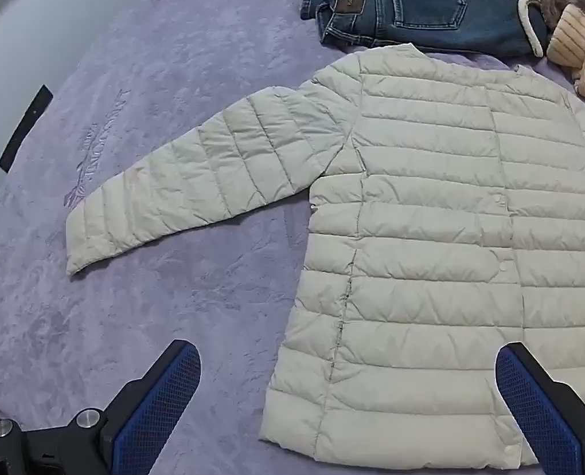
Q: Please tell me the depth of pixel (189, 45) as seen from the camera. [centimetres] Just the number.
A: 61.9
Q: Which is the far one, the purple bedspread located at (141, 137) or the cream quilted puffer jacket located at (463, 252)?
A: purple bedspread
Q: How far are the purple bedspread located at (141, 137) and pixel (422, 244) from each other (centimetres)? Just the number.
A: 45.1
Q: Estimate how far from the lens pixel (350, 414) is. [centimetres] Just the number.
A: 27.6
Q: What distance is pixel (422, 244) from the camera at (centimetres)? Just the number.
A: 33.3
